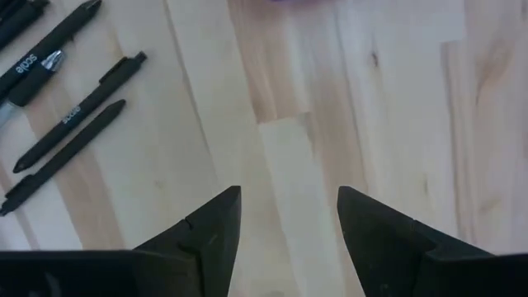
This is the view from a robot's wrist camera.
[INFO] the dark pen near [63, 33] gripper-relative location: left 6 in, up 3 in and forward 5 in
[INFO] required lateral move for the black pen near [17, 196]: left
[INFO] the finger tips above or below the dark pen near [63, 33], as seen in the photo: below
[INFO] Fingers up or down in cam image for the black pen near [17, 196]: down
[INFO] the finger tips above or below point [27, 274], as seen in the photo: above
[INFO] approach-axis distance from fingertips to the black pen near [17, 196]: 4 in
